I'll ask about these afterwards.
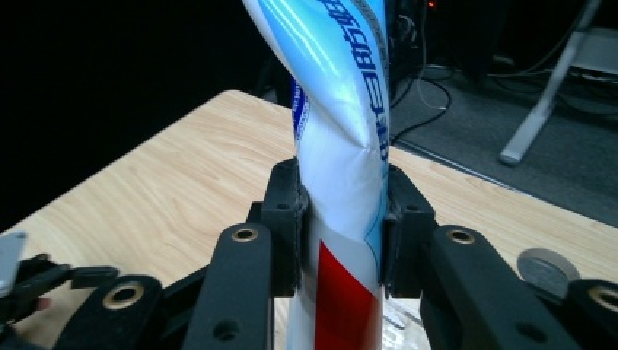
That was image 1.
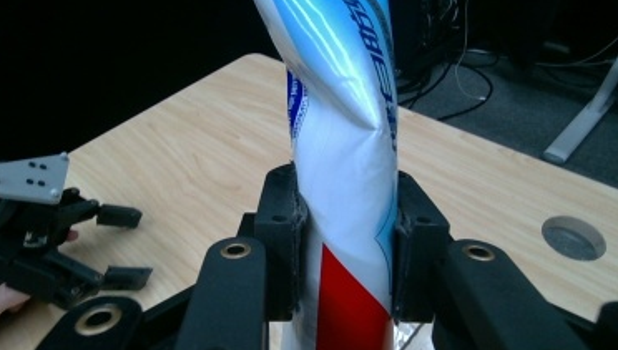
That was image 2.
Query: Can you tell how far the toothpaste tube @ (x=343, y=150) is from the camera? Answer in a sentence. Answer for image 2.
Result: It's roughly 7.8 cm from the lens.
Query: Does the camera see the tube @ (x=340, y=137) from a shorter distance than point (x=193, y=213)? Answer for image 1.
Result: yep
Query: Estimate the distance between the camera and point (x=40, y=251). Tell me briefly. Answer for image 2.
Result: 28.2 cm, roughly.
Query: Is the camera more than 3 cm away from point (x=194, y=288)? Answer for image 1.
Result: yep
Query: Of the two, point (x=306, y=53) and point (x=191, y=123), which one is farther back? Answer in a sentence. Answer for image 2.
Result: I think point (x=191, y=123).
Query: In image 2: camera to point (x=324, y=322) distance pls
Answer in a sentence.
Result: The camera is 8.1 cm from point (x=324, y=322).
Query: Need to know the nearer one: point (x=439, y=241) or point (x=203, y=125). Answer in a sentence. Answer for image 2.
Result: Point (x=439, y=241) sits closer.
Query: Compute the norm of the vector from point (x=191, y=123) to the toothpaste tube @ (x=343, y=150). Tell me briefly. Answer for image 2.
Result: Around 47.4 cm.
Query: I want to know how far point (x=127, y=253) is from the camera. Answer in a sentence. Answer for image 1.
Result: Its depth is about 36.3 cm.
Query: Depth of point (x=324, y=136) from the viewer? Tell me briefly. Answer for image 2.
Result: Close to 7.9 cm.
